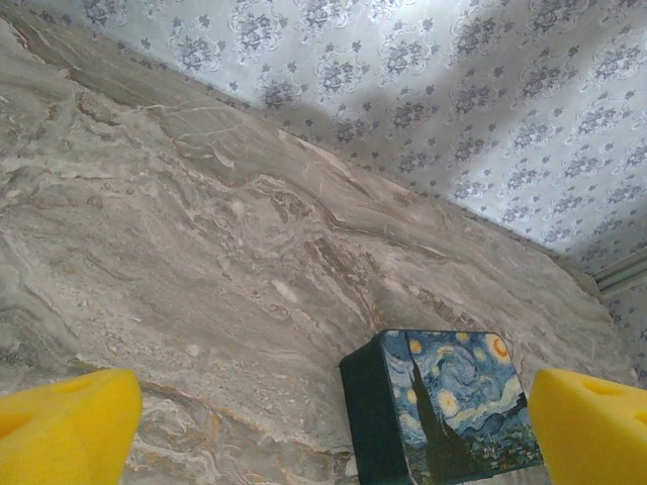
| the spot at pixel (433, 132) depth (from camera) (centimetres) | 58.6 |
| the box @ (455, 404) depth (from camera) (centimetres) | 35.3 |
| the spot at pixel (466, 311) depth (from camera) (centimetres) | 55.1 |
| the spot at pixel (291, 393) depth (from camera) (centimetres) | 36.4 |
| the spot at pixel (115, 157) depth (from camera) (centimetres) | 40.7 |
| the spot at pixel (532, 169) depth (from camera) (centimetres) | 63.3 |
